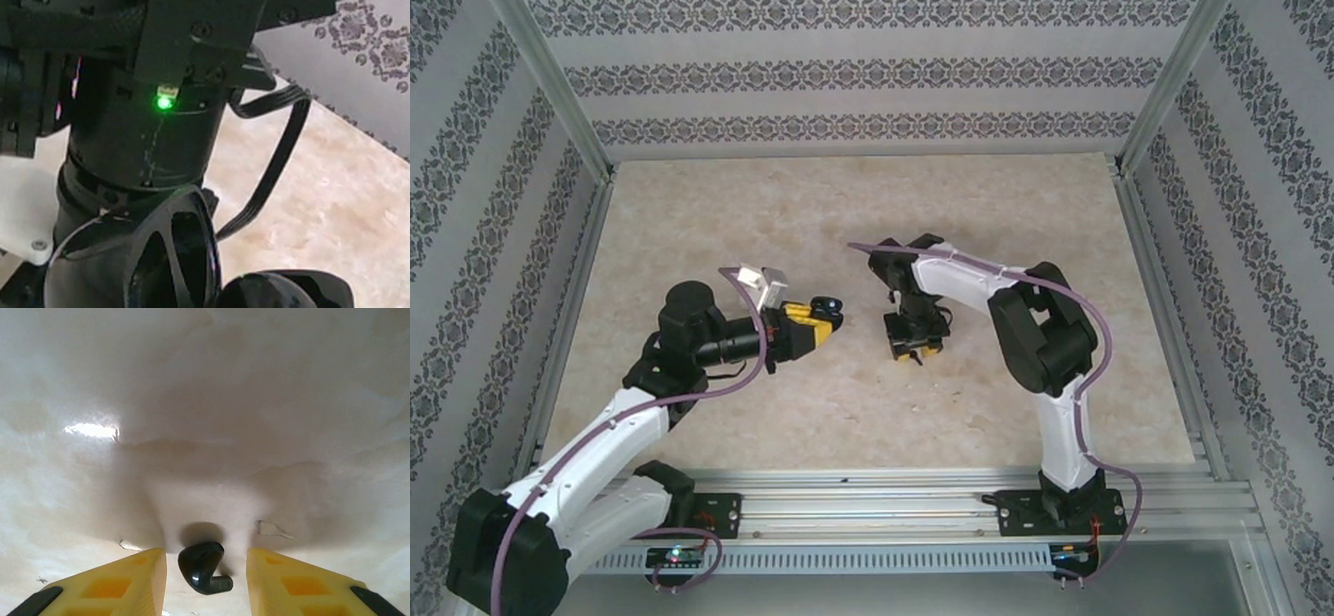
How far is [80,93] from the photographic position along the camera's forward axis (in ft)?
0.780

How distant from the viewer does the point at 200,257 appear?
0.093 meters

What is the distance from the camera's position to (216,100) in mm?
230

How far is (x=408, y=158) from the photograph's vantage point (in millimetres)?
773

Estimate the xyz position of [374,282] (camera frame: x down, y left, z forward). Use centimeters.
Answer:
(10.7, -14.1, 51.1)

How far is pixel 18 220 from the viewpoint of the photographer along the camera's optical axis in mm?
286

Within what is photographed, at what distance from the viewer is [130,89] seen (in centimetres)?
21.9

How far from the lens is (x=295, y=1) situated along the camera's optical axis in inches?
7.65

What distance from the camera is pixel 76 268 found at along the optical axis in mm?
73

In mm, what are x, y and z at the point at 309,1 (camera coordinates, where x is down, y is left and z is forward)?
(-47, -33, 195)

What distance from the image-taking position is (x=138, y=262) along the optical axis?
0.239ft
